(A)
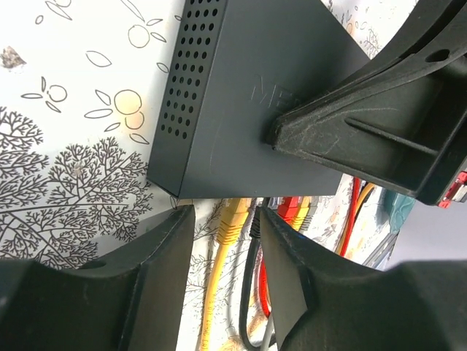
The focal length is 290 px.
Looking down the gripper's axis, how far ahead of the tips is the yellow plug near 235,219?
0.8 centimeters
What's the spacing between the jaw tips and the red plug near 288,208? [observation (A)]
7.7 centimeters
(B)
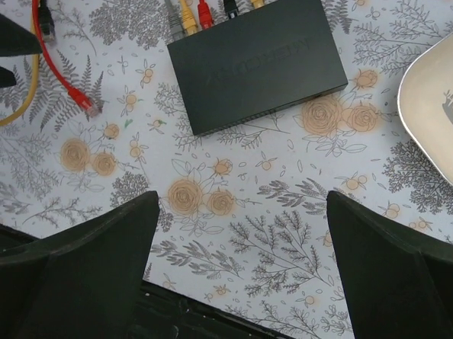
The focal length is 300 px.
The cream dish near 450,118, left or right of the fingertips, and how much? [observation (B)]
19.8 centimeters to the right
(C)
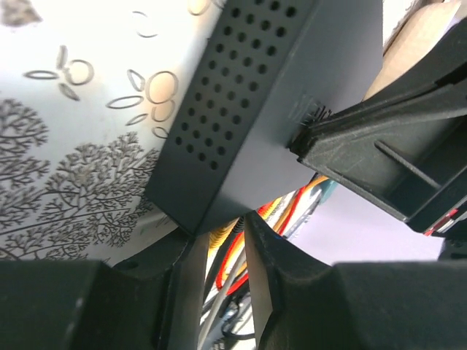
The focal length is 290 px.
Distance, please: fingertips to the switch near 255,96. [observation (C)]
8.2 centimeters
